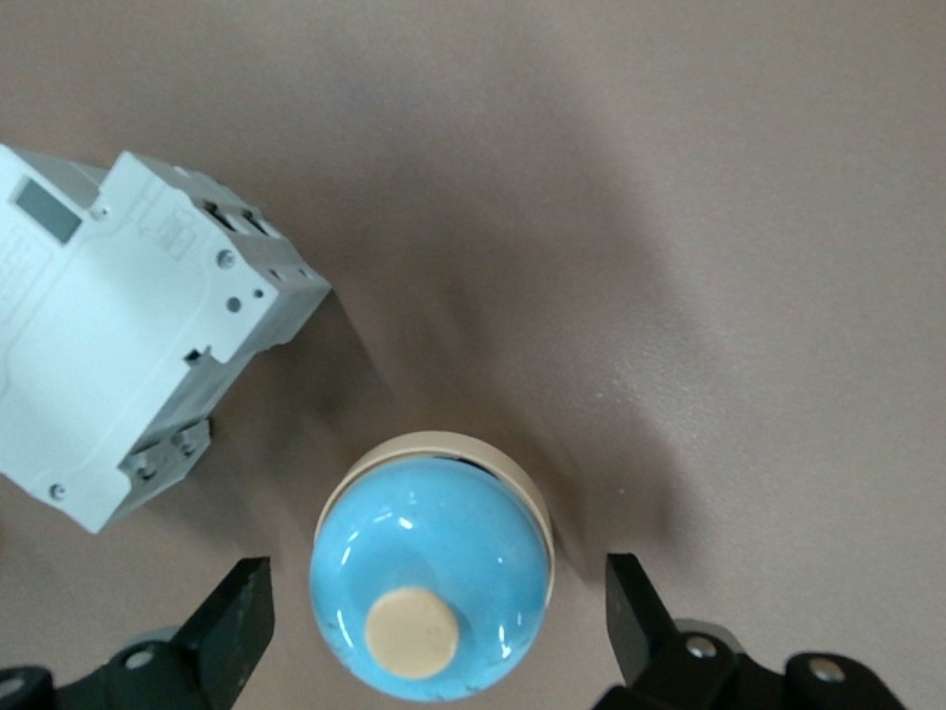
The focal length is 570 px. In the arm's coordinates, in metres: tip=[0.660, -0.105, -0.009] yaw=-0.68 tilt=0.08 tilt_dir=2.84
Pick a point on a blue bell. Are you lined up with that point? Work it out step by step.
Blue bell: at (430, 579)
Where the gripper would land: (438, 565)
Gap right in the picture ≈ 0.004 m
Gap up in the picture ≈ 0.019 m, after correcting for the viewing angle (in raw pixels, the point is below the landing spot)
Picture right, in the arm's axes = (cos(yaw), sin(yaw)) = (cos(-0.68), sin(-0.68)) = (0.778, -0.629)
Picture up, in the arm's axes = (-sin(yaw), cos(yaw)) = (0.629, 0.778)
Move = gap right × picture right + gap up × picture up = 0.004 × (0.778, -0.629) + 0.019 × (0.629, 0.778) = (0.015, 0.012) m
New position = tip + move = (0.660, -0.105) + (0.015, 0.012) = (0.675, -0.093) m
Distance to move = √(0.015² + 0.012²) = 0.019 m
Lined up (within 0.02 m)? 0.019 < 0.02, so yes
